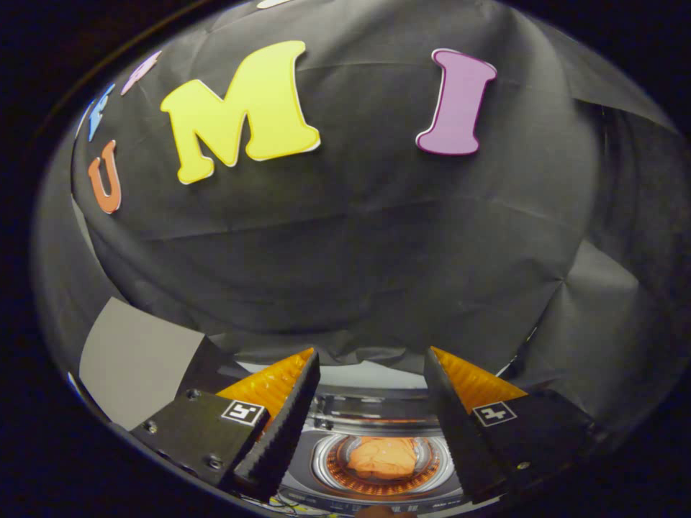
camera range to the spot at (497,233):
43.5 centimetres
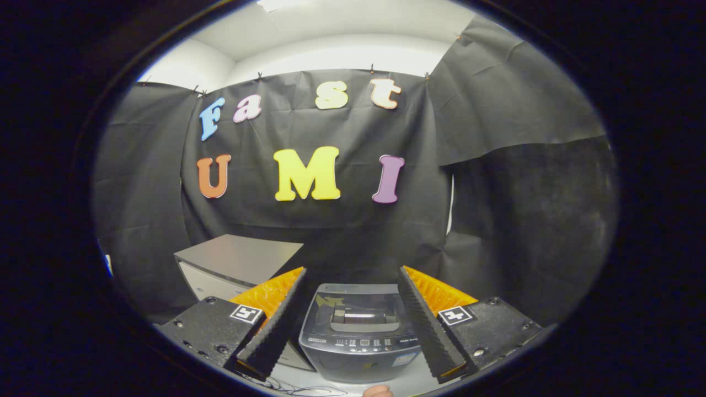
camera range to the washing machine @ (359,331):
39.0 centimetres
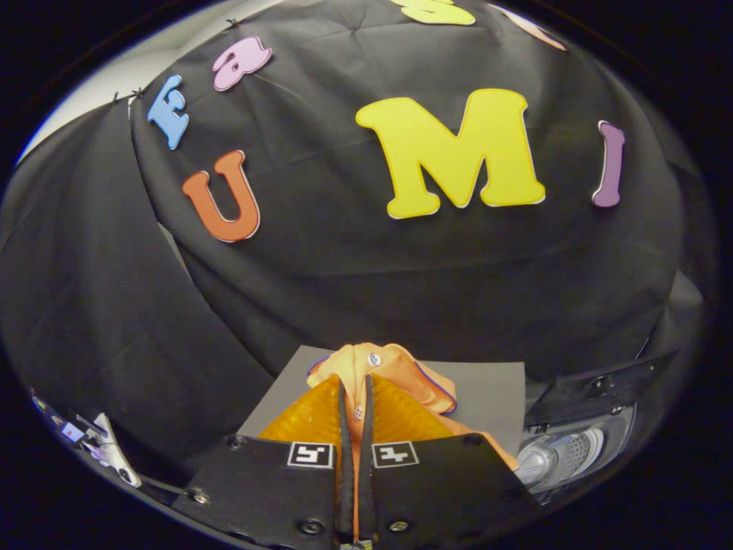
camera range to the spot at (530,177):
39.9 centimetres
